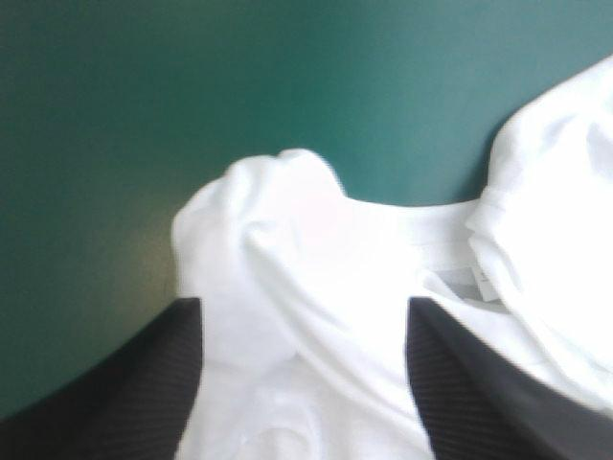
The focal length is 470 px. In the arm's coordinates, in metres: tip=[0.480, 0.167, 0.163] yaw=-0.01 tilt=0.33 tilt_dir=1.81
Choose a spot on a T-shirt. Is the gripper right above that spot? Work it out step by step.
T-shirt: pixel (305, 272)
Going straight down, the gripper lands at: (322, 269)
Error right in the image ≈ -0.007 m
Error up in the image ≈ -0.001 m
Image right, in the arm's axes = (cos(yaw), sin(yaw)) = (cos(-0.01), sin(-0.01)) = (1.000, -0.010)
Image up, in the arm's axes = (-sin(yaw), cos(yaw)) = (0.010, 1.000)
Move = error right * image right + error up * image up = -0.007 * (1.000, -0.010) + (-0.001) * (0.010, 1.000) = (-0.007, -0.001) m
New position = tip + move = (0.480, 0.167) + (-0.007, -0.001) = (0.473, 0.166) m
Length of the move = sqrt((-0.007)^2 + (-0.001)^2) = 0.007 m
Lined up (within 0.02 m)? 0.007 < 0.02, so yes
